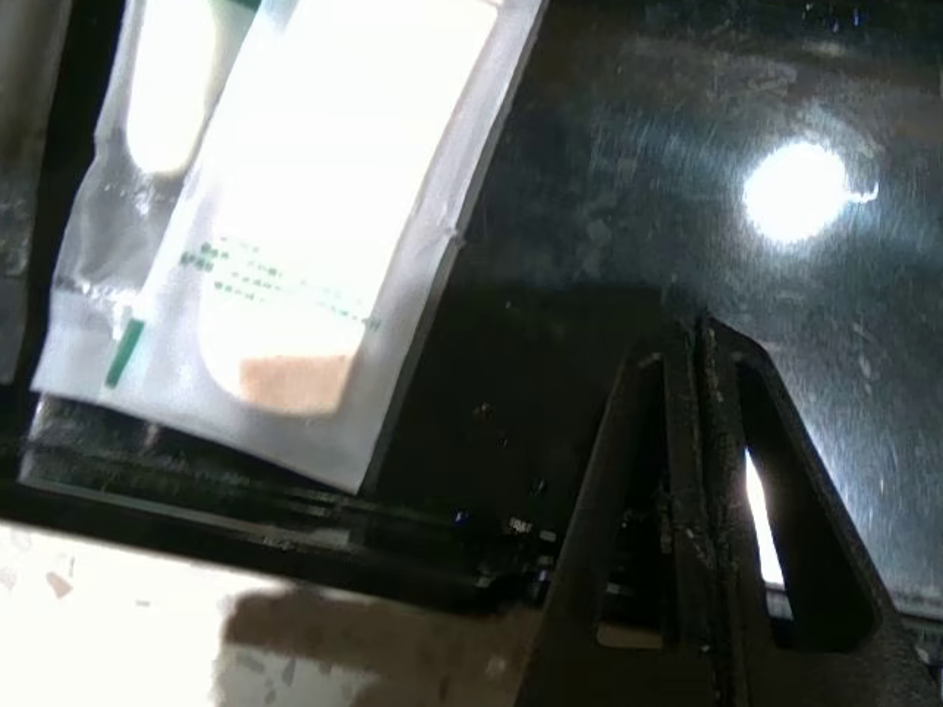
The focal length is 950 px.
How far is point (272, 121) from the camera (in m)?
0.14
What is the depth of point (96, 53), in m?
0.14
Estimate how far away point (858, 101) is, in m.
0.15
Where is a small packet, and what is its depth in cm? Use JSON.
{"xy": [257, 363], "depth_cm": 13.6}
